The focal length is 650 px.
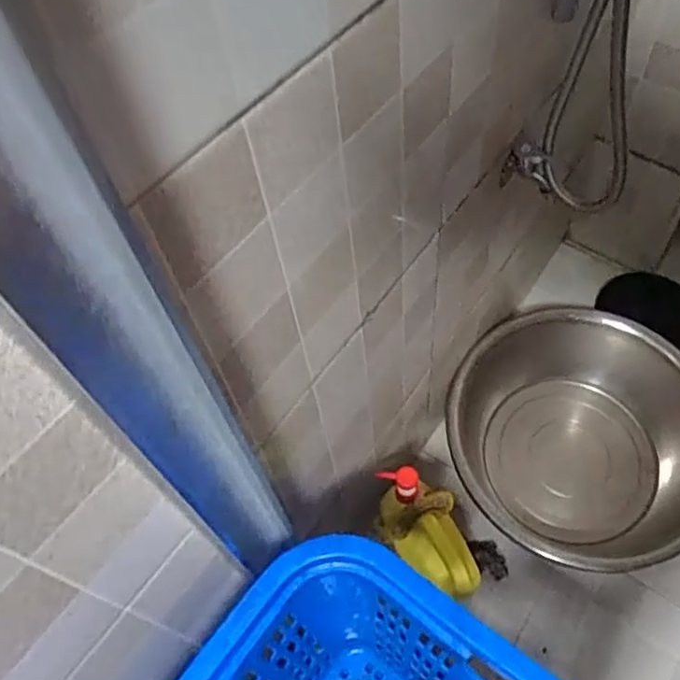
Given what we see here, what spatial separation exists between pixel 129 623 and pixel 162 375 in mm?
249

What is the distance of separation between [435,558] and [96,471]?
1.766 ft

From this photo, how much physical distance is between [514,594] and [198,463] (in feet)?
2.439

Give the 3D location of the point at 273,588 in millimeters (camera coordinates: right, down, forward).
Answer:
(-52, 212, 575)

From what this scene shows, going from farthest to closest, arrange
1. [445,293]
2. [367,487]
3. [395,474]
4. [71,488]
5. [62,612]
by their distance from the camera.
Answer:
1. [445,293]
2. [367,487]
3. [395,474]
4. [62,612]
5. [71,488]

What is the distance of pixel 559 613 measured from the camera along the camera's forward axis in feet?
3.284

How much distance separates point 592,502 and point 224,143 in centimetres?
101.6

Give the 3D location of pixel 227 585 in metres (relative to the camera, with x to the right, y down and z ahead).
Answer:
(-0.104, 0.240, 0.668)

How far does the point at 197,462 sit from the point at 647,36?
2.883ft

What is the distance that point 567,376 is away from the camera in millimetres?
1144

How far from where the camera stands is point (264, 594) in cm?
57.4

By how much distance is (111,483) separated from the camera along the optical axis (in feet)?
1.370

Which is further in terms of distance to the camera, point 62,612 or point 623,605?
point 623,605

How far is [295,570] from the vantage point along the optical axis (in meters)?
0.581

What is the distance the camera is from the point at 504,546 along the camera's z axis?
104.6 cm

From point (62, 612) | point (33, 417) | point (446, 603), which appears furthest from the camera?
point (446, 603)

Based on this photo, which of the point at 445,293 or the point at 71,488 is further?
the point at 445,293

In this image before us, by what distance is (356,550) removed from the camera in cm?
58.7

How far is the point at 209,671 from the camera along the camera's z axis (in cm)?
54.9

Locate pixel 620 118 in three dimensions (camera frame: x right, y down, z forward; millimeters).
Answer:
(295, -233, 638)

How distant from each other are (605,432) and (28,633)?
3.232ft

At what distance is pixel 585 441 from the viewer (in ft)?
3.762

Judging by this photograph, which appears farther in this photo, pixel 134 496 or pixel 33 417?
pixel 134 496
